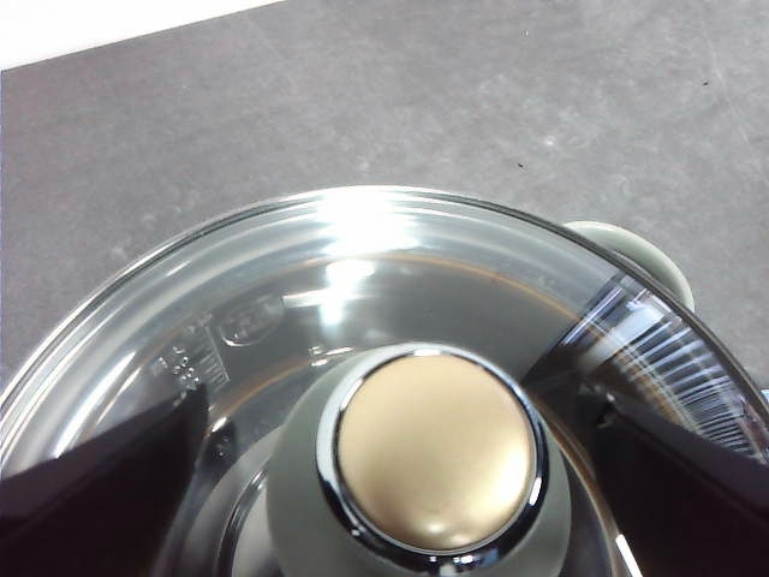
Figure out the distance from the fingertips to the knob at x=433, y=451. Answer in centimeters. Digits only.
2.8

